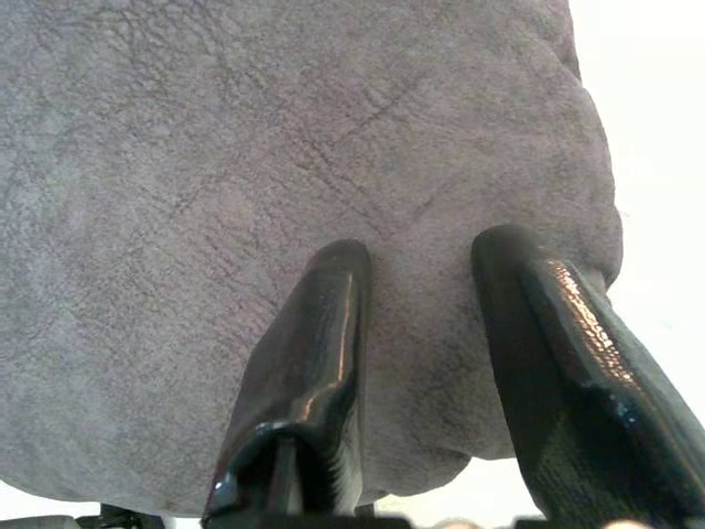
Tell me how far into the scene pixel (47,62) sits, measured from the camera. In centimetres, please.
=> 10.4 cm
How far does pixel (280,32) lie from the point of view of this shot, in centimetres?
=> 10.4 cm
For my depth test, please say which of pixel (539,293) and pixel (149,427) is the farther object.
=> Pixel (149,427)
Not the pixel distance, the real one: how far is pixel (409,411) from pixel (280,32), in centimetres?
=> 9.5 cm
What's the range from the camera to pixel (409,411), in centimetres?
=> 10.4 cm
